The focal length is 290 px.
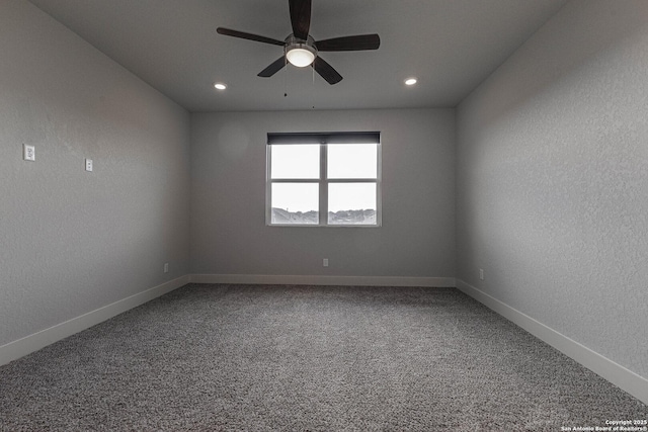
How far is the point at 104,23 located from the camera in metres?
2.33

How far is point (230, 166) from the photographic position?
4289mm

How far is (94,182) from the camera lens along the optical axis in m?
2.68

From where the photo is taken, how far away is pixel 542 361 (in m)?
1.98

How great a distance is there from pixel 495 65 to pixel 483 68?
11 cm

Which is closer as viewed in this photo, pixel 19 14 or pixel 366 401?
pixel 366 401

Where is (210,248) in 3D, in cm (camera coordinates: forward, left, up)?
(430, 170, -48)

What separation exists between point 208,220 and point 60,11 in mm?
2677

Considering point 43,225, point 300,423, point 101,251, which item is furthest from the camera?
point 101,251

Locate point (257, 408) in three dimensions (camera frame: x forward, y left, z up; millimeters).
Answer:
(1481, 341, -990)

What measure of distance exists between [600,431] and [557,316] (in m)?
0.99

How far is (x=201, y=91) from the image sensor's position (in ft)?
11.8

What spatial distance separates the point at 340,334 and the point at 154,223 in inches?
104

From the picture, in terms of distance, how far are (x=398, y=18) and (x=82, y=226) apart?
3194 mm

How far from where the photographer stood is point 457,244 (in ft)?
13.3

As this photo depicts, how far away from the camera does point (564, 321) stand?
2104mm

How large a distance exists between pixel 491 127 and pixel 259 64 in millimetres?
2555

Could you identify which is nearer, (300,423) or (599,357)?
(300,423)

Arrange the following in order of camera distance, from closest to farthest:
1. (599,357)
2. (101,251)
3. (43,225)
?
(599,357)
(43,225)
(101,251)

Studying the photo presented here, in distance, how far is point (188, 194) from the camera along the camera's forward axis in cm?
431

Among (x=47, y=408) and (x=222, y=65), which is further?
(x=222, y=65)

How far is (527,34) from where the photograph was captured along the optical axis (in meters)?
2.44

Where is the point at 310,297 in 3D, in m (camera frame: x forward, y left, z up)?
(3.54, 0.17, -1.01)
